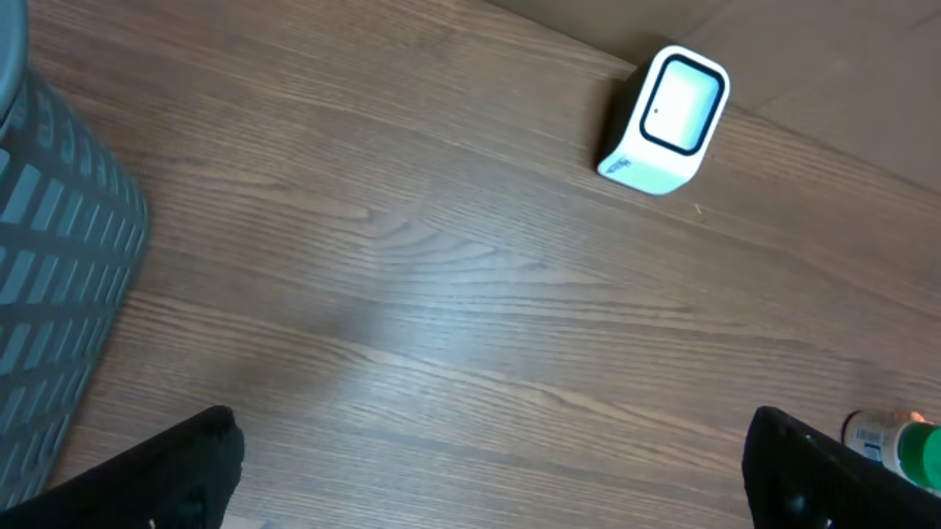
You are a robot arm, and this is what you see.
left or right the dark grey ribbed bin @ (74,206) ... Left
